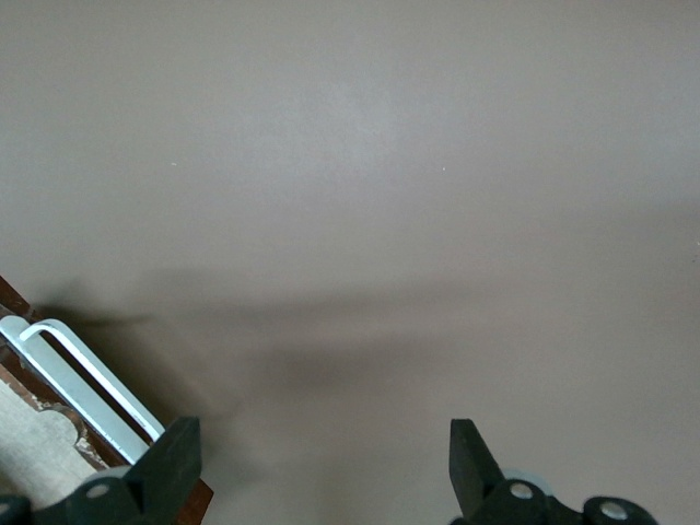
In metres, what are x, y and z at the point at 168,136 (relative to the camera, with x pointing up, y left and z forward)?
(0.161, 0.223, 0.512)

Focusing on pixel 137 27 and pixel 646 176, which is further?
pixel 646 176

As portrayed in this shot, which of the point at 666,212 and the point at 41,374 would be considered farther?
the point at 666,212

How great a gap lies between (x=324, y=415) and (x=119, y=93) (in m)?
0.482

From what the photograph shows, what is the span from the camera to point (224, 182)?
0.523 m

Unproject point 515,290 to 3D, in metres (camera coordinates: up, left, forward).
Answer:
(-0.028, -0.214, 0.559)

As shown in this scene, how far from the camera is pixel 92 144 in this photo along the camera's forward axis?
51.2cm

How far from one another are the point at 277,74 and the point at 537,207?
36.1 cm

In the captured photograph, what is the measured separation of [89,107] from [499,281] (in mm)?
551

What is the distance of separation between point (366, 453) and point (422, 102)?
47.5 centimetres

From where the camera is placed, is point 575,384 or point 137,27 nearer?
point 137,27

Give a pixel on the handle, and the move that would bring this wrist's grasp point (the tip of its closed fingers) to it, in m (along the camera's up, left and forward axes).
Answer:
(94,384), offset (-0.058, 0.235, 0.238)

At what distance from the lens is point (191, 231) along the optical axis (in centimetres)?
53.4

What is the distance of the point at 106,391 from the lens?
40.2cm

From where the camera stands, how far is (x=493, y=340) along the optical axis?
1.873ft

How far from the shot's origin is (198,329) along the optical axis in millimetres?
558

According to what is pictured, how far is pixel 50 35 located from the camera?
48.8 cm

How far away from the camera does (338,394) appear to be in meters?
0.581
